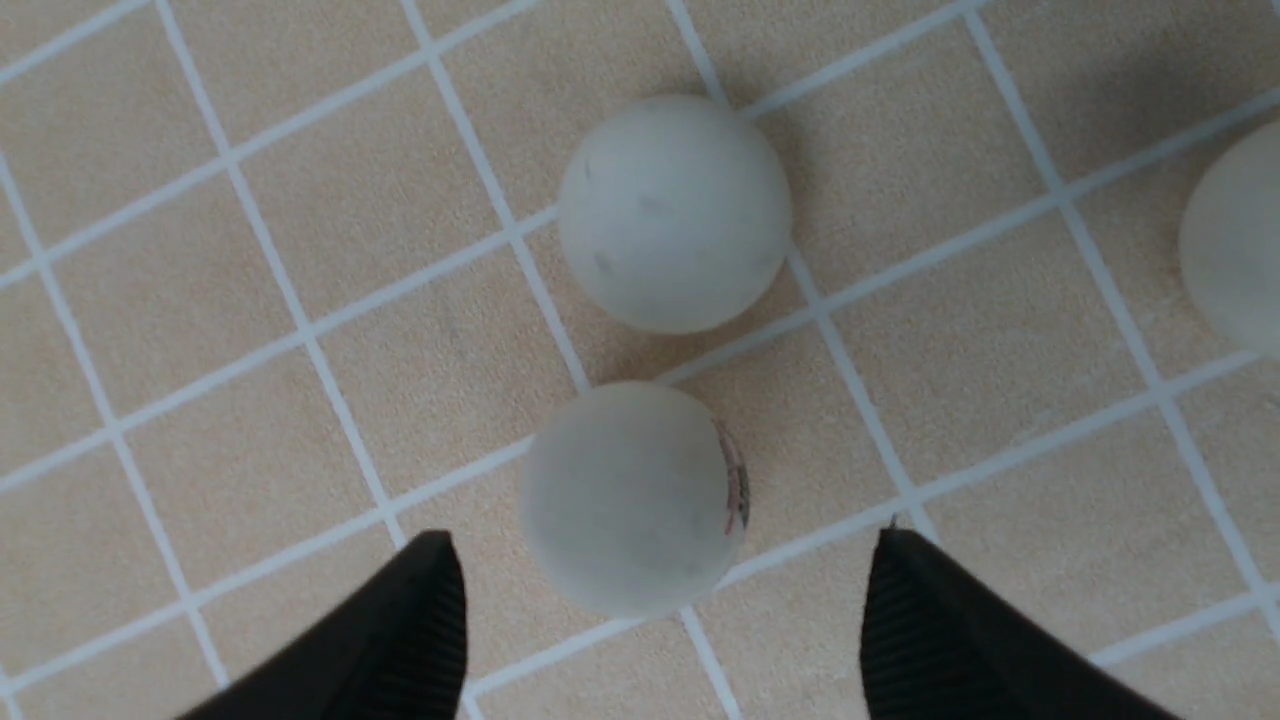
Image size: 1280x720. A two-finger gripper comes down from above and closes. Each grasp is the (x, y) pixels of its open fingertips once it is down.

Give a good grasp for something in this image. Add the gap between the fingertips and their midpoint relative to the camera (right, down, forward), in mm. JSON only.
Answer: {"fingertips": [[482, 558], [816, 410]], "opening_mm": 68, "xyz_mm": [0, 21, 165]}

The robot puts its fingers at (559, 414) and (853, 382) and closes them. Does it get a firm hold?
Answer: No

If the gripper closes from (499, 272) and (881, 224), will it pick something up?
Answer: Yes

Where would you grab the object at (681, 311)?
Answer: [[539, 313], [831, 145]]

